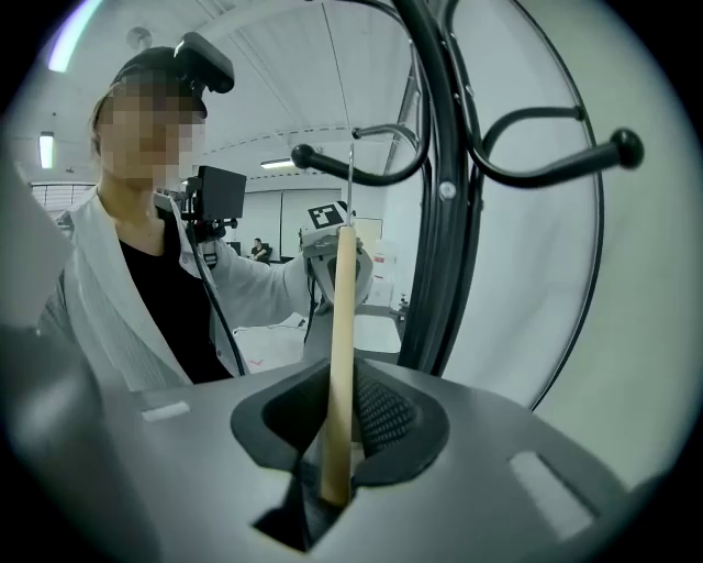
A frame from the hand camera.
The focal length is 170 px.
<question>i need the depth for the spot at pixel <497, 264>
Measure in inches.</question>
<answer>15.4</answer>
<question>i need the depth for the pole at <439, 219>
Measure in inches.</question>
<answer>4.6</answer>
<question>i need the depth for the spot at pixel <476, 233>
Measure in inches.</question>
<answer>4.7</answer>
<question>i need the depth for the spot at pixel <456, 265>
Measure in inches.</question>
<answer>4.9</answer>
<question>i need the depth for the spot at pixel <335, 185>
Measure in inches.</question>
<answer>147.9</answer>
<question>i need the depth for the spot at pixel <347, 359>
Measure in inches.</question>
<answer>3.8</answer>
